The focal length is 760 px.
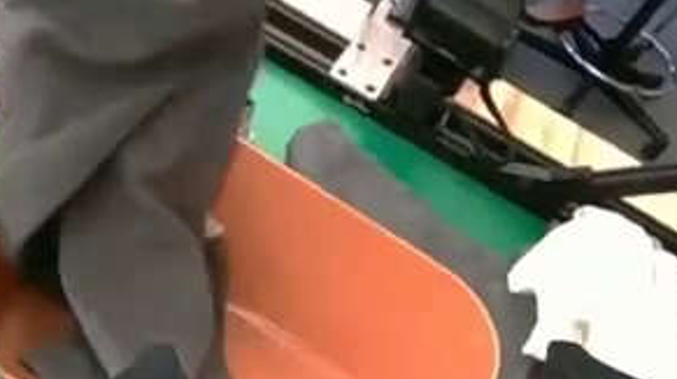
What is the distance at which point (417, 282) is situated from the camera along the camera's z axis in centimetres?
46.2

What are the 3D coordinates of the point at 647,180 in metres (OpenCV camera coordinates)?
(0.270, -0.007, 0.681)

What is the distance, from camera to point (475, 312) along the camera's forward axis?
1.458ft

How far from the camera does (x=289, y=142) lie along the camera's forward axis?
624mm

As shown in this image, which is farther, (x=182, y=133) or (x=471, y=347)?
(x=471, y=347)

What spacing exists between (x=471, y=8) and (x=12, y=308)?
42.0 cm

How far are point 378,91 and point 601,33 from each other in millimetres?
2608

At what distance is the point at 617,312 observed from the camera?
53.6 cm

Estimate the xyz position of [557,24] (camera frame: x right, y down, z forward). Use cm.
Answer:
(83.2, -62.6, 301.3)

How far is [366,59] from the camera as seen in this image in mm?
749

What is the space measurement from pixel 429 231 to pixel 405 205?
29mm

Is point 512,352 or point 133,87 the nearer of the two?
point 133,87

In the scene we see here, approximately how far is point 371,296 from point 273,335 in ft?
0.267

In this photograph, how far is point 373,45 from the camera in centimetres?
75.8

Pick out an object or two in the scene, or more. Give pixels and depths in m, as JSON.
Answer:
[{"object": "orange basket", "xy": [308, 363], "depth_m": 0.511}]

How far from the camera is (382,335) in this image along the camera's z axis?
492mm

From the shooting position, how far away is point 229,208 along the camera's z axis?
0.481 meters

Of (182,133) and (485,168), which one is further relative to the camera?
(485,168)
